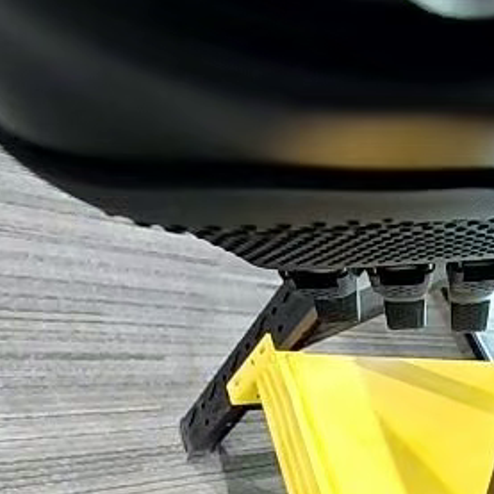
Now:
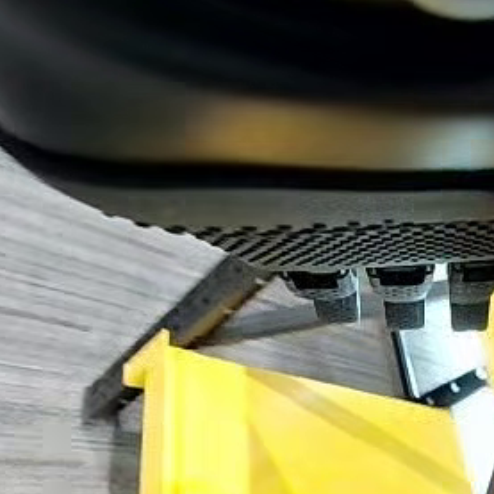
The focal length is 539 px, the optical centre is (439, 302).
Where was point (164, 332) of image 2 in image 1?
[267, 337]
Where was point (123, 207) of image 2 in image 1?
on the gripper
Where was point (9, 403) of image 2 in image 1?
[111, 453]
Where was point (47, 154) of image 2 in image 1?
on the gripper
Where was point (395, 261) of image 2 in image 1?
on the gripper
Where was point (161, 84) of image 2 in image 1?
on the gripper
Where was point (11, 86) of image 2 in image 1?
on the gripper
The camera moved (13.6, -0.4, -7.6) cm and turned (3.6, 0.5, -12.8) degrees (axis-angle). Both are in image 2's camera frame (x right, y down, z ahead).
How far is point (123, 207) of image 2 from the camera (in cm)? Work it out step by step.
Match in image 1: it moves with the camera, so can't triangulate
Depth by eye: about 6.8 cm
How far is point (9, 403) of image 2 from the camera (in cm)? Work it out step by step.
Match in image 1: (111, 453)
Lens distortion: small
Without the rotation = (111, 453) rotated by (-3.6, -0.5, 12.8) degrees = (70, 412)
Shift in x = 70 - 9 = 61 px
Pixels from centre = 70 - 439 = -369 px
Depth = (focal length * move right - pixels from centre * move ahead) / shift = (539 * 13.6 - (-369) * (-7.6)) / 61 = (7330.4 - 2804.4) / 61 = 4526 / 61 = 74.2 cm
